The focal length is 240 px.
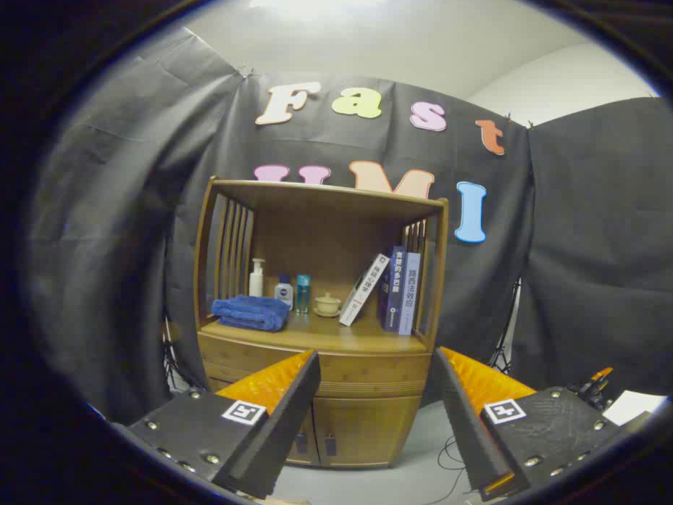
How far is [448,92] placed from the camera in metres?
1.21

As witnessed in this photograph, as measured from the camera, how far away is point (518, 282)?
2.971 ft

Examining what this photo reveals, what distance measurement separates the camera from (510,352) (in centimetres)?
87.7

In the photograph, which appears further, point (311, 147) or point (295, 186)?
point (311, 147)

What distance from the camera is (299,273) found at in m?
0.83

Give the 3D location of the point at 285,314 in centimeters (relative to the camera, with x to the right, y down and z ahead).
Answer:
(-14.3, 18.8, 61.7)

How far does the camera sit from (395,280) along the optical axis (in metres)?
0.61

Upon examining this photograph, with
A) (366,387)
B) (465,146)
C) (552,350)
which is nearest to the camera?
(366,387)

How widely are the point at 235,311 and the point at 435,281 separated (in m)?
0.48

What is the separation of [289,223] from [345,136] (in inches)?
19.71

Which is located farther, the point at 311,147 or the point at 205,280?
the point at 311,147

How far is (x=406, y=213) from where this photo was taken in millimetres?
633

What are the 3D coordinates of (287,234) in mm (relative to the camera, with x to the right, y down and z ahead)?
(-178, -74, 839)

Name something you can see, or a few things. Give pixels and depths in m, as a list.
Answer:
- wooden cabinet [319,332]: 0.576 m
- blue cap [285,280]: 0.766 m
- white pump bottle [256,279]: 0.742 m
- folded blue towel [251,311]: 0.535 m
- drawer [376,376]: 0.455 m
- small lidded cream cup [327,304]: 0.716 m

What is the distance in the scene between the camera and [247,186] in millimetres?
504

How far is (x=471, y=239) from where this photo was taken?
871 mm

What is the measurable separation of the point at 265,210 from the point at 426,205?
0.51 metres

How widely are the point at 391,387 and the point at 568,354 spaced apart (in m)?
0.83
